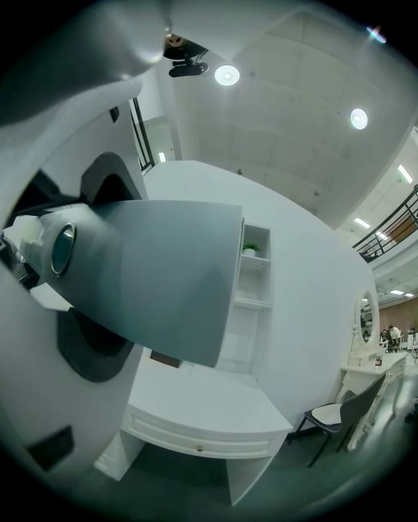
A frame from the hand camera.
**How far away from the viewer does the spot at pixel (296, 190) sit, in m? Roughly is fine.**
Around 3.4m.

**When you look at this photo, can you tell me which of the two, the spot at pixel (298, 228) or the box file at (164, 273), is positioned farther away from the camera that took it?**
The spot at pixel (298, 228).

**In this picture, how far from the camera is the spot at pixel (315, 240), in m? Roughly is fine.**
Around 1.2m.

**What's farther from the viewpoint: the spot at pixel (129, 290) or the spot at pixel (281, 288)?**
The spot at pixel (281, 288).

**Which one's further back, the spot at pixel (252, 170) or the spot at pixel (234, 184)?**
The spot at pixel (252, 170).

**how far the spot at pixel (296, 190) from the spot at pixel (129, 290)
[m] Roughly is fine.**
Around 5.1m.

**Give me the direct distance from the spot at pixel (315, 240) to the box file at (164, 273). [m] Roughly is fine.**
Around 1.8m.

